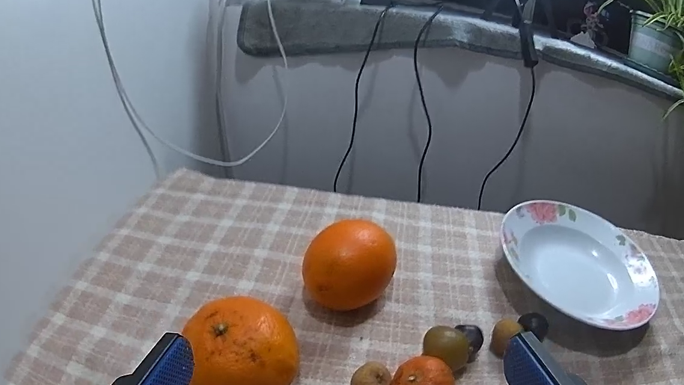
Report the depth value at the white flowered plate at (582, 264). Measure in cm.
The camera is 32.2 centimeters from the white flowered plate at (582, 264).
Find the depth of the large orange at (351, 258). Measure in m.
0.247 meters, roughly.
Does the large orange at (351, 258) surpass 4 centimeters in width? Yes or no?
Yes
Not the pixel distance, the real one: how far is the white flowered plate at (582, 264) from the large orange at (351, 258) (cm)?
24.8 centimeters
